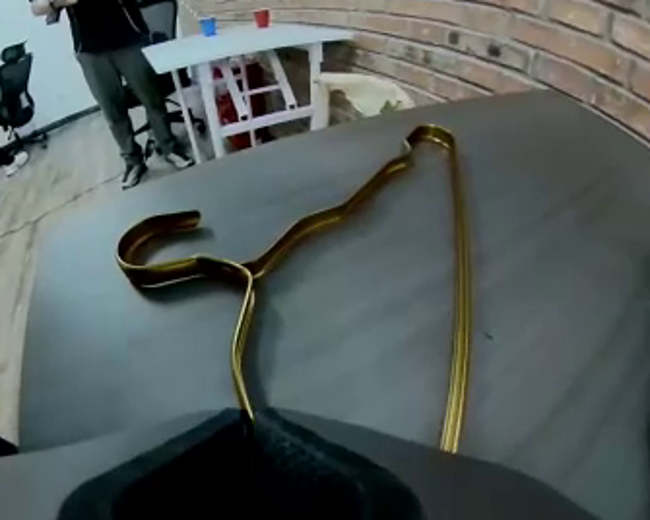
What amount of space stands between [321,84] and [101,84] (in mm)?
1295

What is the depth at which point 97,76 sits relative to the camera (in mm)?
1081

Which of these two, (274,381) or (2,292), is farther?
(2,292)

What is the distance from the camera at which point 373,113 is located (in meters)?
0.645

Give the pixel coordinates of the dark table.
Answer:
[569,259]

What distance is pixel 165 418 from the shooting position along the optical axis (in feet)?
0.330

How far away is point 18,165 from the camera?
1820 millimetres

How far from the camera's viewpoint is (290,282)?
154 millimetres

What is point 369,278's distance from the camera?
15.9cm

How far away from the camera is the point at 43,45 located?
1.755 metres

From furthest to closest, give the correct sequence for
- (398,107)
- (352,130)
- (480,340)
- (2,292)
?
(2,292) > (398,107) > (352,130) > (480,340)

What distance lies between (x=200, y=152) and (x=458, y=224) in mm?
1825

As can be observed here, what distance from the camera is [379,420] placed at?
111mm

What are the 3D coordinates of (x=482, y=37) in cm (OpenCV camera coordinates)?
(36.7, -47.2, 54.5)

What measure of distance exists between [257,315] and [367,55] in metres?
0.980

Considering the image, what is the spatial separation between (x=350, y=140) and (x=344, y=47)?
875 millimetres

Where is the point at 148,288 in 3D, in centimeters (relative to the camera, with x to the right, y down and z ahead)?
(-9.8, 1.6, 14.4)

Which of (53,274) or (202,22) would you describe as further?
(202,22)

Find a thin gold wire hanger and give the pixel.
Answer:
(303, 233)
